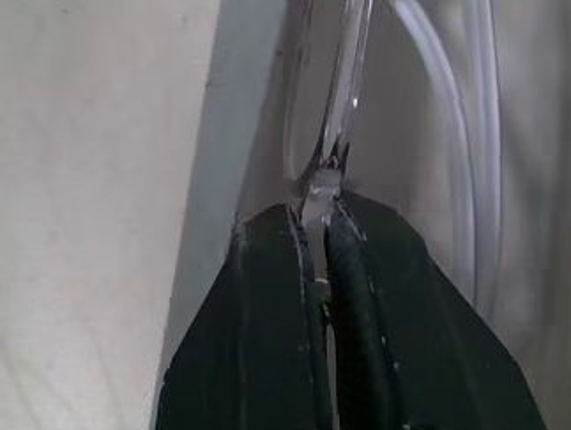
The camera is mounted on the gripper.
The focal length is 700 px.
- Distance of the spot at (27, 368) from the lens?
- roughly 10.3 cm
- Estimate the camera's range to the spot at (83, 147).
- roughly 10.1 cm
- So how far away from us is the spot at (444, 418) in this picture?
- roughly 6.3 cm
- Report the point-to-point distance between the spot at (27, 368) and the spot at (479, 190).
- roughly 7.2 cm
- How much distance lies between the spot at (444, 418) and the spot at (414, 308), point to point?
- roughly 1.3 cm
